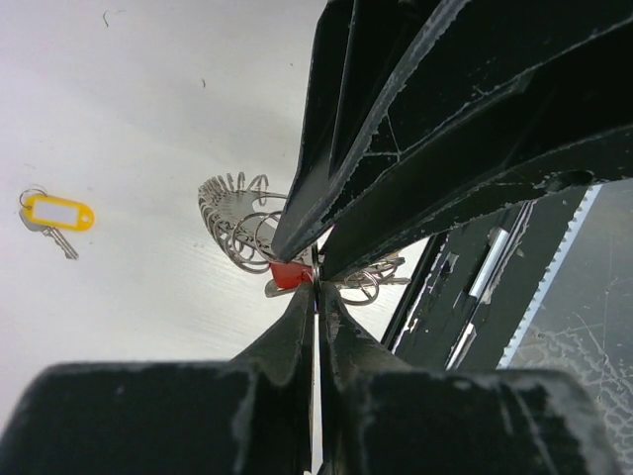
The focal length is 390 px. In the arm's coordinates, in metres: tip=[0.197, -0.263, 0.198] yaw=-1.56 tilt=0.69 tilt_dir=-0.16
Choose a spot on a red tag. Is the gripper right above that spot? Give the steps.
Red tag: pixel (291, 274)
Going straight down, the gripper lands at: (288, 217)
Error right in the picture: about -0.009 m
Error up in the picture: about 0.004 m
Picture right, in the arm's axes = (cos(yaw), sin(yaw)) = (cos(-1.56), sin(-1.56)) = (0.011, -1.000)
Picture up, in the arm's axes = (-sin(yaw), cos(yaw)) = (1.000, 0.011)
Move = error right * picture right + error up * picture up = -0.009 * (0.011, -1.000) + 0.004 * (1.000, 0.011) = (0.004, 0.009) m
Target = tip + move = (0.197, -0.263) + (0.004, 0.009) = (0.201, -0.254) m
Length of the move = sqrt(0.004^2 + 0.009^2) = 0.010 m
Lined up (within 0.02 m)? 0.010 < 0.02, so yes
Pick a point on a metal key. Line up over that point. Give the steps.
Metal key: pixel (49, 232)
Going straight down, the gripper lands at: (288, 217)
Error right in the picture: about -0.186 m
Error up in the picture: about -0.006 m
Picture right, in the arm's axes = (cos(yaw), sin(yaw)) = (cos(-1.56), sin(-1.56)) = (0.011, -1.000)
Picture up, in the arm's axes = (-sin(yaw), cos(yaw)) = (1.000, 0.011)
Move = error right * picture right + error up * picture up = -0.186 * (0.011, -1.000) + (-0.006) * (1.000, 0.011) = (-0.008, 0.186) m
Target = tip + move = (0.197, -0.263) + (-0.008, 0.186) = (0.189, -0.077) m
Length of the move = sqrt((-0.008)^2 + 0.186^2) = 0.186 m
Lined up to begin with (within 0.02 m)? 0.186 >= 0.02, so no
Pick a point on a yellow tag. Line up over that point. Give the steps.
Yellow tag: pixel (45, 210)
Going straight down, the gripper lands at: (288, 217)
Error right in the picture: about -0.187 m
Error up in the picture: about 0.012 m
Picture right, in the arm's axes = (cos(yaw), sin(yaw)) = (cos(-1.56), sin(-1.56)) = (0.011, -1.000)
Picture up, in the arm's axes = (-sin(yaw), cos(yaw)) = (1.000, 0.011)
Move = error right * picture right + error up * picture up = -0.187 * (0.011, -1.000) + 0.012 * (1.000, 0.011) = (0.010, 0.187) m
Target = tip + move = (0.197, -0.263) + (0.010, 0.187) = (0.207, -0.076) m
Length of the move = sqrt(0.010^2 + 0.187^2) = 0.187 m
Lined up to begin with (within 0.02 m)? 0.187 >= 0.02, so no
